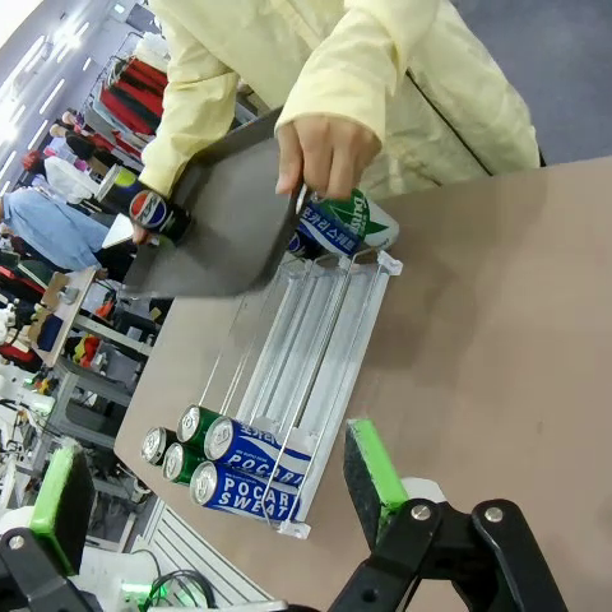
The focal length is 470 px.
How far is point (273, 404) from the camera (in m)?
0.679
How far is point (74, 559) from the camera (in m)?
0.104
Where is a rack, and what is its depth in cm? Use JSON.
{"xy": [290, 360], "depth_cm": 69.6}
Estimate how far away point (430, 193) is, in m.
0.612
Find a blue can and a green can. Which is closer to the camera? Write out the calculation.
Blue can: at (225, 490), depth ≈ 48.9 cm
Green can: at (195, 421), depth ≈ 57.0 cm
Compare the depths: 48.9 < 57.0
Closer: blue can
